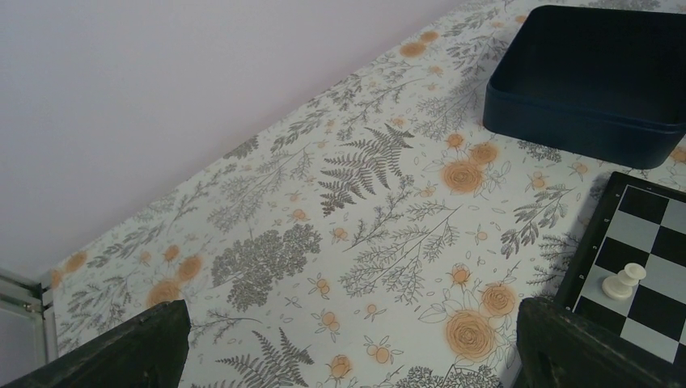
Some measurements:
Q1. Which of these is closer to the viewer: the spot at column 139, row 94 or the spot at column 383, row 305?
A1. spot at column 383, row 305

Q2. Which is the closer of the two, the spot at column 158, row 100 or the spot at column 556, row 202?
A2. spot at column 556, row 202

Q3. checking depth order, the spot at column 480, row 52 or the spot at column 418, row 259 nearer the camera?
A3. spot at column 418, row 259

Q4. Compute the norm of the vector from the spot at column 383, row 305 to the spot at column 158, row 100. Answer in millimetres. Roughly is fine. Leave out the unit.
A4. 362

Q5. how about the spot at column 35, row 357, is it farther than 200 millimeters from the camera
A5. yes

